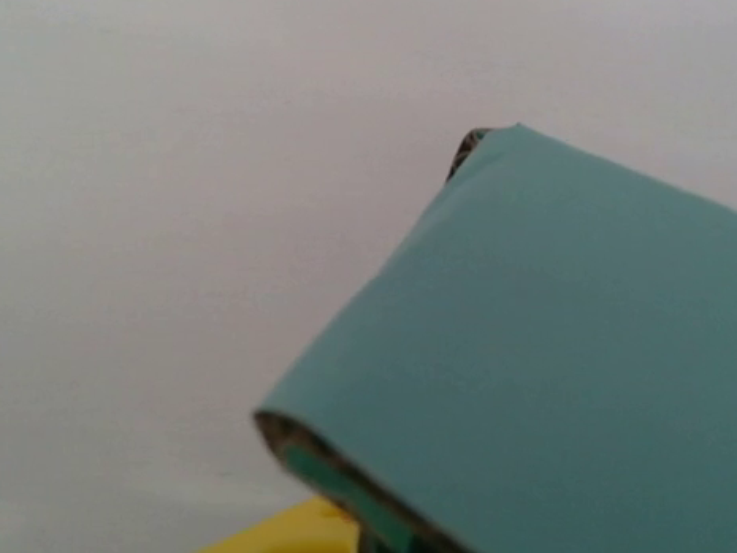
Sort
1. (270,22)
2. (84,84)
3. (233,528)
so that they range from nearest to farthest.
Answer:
(233,528), (84,84), (270,22)

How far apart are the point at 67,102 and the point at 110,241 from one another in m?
0.05

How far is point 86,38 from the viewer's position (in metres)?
0.20

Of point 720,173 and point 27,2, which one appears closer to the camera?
point 27,2

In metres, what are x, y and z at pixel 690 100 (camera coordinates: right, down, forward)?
(0.130, -0.071, 0.244)

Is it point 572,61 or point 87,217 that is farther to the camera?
point 572,61

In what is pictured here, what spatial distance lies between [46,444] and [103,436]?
14mm

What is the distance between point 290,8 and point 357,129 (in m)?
0.05

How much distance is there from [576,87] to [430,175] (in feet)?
0.24

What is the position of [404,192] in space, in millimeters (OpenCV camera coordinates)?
(12, -28, 206)

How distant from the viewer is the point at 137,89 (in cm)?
19.9

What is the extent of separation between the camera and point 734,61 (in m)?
0.26

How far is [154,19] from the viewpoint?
209 mm

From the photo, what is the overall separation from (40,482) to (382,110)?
0.495 feet

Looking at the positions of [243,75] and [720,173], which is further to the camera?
[720,173]

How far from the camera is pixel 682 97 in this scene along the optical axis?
243 millimetres

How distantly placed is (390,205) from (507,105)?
2.47 inches

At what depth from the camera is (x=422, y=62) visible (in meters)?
0.22

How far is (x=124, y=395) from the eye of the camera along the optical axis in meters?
0.17

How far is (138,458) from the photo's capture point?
165 millimetres

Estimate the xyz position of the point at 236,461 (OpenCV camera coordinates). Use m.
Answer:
(-0.035, 0.050, 0.169)

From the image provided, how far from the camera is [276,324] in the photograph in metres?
0.18

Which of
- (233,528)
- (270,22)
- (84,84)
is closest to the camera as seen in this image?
(233,528)
